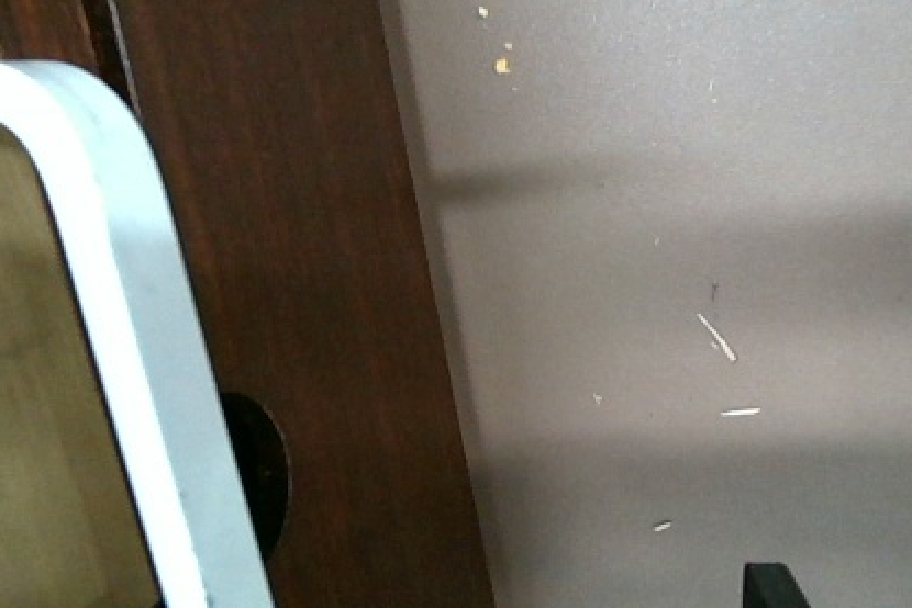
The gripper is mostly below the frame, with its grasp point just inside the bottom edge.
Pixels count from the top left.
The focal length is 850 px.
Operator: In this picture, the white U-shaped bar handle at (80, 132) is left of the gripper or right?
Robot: Left.
